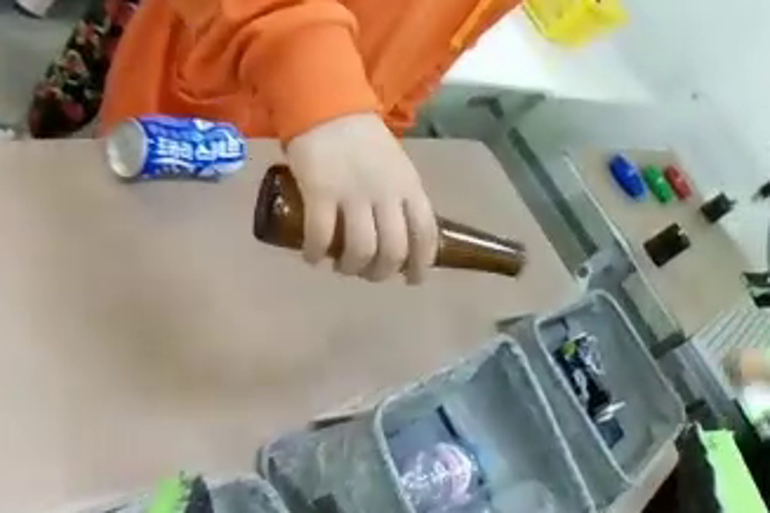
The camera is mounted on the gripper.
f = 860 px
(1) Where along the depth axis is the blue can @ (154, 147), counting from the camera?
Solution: The blue can @ (154, 147) has a depth from the camera of 701 millimetres.
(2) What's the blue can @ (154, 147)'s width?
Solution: The real-world width of the blue can @ (154, 147) is close to 53 millimetres.
